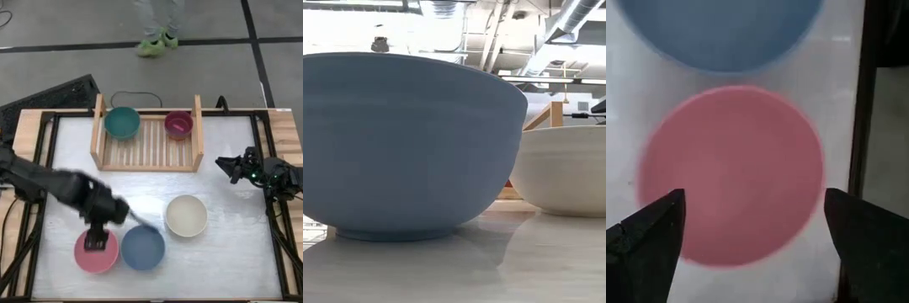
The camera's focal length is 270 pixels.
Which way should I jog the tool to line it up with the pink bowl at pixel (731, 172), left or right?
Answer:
Left
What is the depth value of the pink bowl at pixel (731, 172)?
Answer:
10.7 inches
